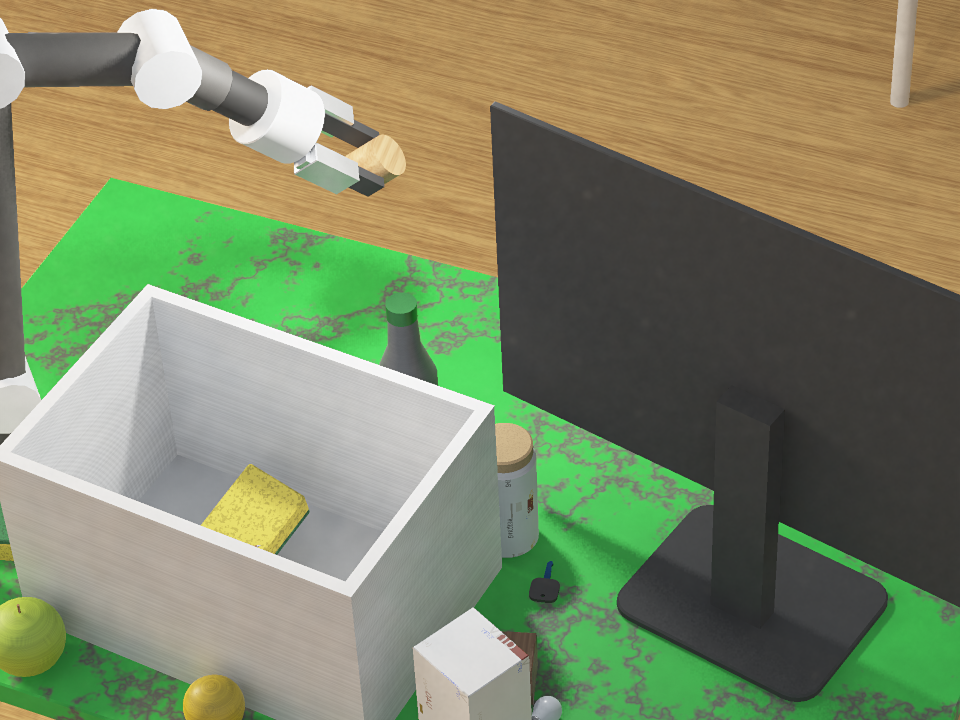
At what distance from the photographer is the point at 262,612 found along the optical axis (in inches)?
95.27

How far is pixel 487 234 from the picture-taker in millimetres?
3932

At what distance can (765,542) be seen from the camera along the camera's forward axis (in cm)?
248.8

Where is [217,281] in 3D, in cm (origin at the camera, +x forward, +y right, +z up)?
(296.9, -28.5, 8.5)

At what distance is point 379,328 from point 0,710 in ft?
2.58

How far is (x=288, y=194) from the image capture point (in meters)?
4.01

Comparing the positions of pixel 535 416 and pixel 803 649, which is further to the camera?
pixel 535 416

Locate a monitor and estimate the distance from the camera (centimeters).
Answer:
(735, 396), 241.0 centimeters

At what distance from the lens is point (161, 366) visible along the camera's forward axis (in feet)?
8.81

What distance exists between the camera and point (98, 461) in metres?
2.63

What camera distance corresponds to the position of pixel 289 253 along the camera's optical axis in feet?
9.84

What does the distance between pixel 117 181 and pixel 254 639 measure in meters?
0.82

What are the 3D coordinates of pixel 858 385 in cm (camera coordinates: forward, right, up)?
(232.2, 32.2, -2.2)

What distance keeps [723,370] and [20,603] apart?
0.69 m

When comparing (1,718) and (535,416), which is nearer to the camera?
(535,416)

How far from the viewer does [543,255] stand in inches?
97.44

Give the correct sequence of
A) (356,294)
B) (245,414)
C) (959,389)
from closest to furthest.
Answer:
(959,389) → (245,414) → (356,294)

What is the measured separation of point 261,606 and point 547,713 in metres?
0.28
